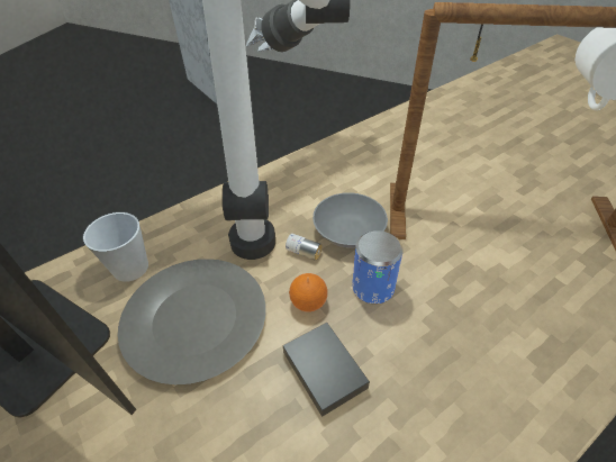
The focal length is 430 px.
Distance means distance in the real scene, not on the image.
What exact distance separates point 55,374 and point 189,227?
34.5 cm

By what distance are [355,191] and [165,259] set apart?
41.5cm

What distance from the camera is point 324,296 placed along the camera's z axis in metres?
0.69

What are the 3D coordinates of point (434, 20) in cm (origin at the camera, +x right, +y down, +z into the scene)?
(17.6, -29.3, 59.8)

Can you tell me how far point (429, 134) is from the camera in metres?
1.07

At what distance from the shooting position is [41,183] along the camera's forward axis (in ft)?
7.97

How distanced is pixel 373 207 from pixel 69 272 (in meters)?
0.59

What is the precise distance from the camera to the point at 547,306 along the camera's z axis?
28.00 inches

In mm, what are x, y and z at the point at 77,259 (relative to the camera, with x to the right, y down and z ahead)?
(-437, 54, 806)

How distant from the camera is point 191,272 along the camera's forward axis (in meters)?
0.76

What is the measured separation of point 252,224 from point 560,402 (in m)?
0.55

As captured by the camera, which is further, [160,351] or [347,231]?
[347,231]

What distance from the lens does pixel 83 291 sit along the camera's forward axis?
2.471 feet

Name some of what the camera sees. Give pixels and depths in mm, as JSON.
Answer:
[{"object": "plate", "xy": [191, 322], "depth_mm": 700}, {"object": "battery", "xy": [304, 246], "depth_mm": 776}, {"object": "bowl", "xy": [349, 218], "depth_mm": 861}, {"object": "can", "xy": [377, 266], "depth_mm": 646}]

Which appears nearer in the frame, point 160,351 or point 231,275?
point 160,351

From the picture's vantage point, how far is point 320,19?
72.0 cm

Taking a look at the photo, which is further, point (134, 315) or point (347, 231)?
point (347, 231)

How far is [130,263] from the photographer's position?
2.405ft
